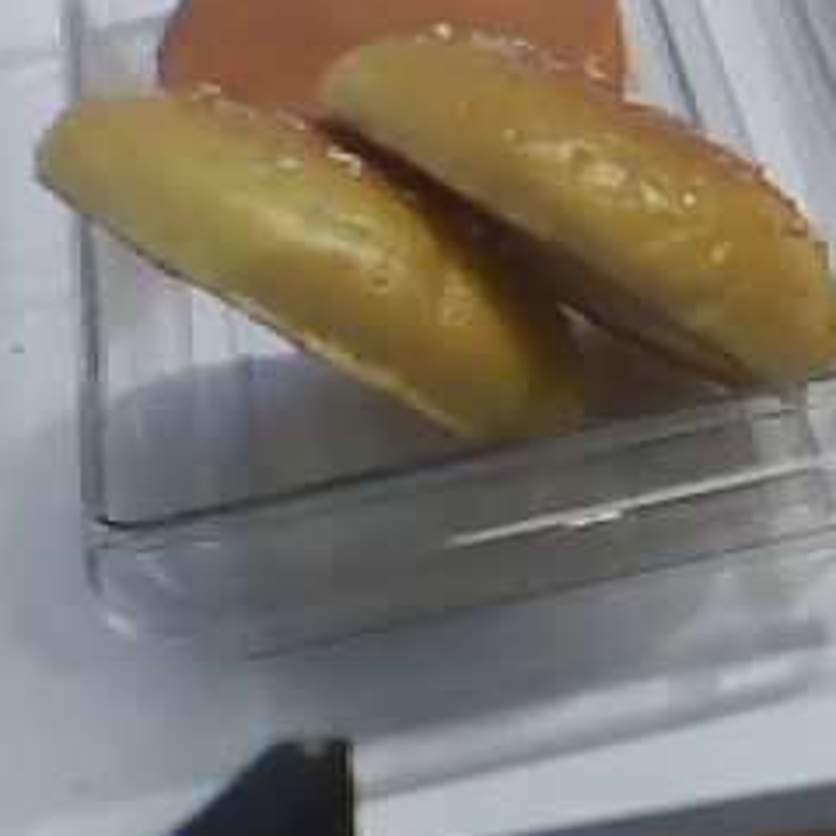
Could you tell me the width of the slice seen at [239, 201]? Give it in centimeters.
2.7 cm
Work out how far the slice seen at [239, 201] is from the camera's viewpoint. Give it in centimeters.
24.1 cm
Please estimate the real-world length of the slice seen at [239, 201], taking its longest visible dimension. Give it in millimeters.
86 mm
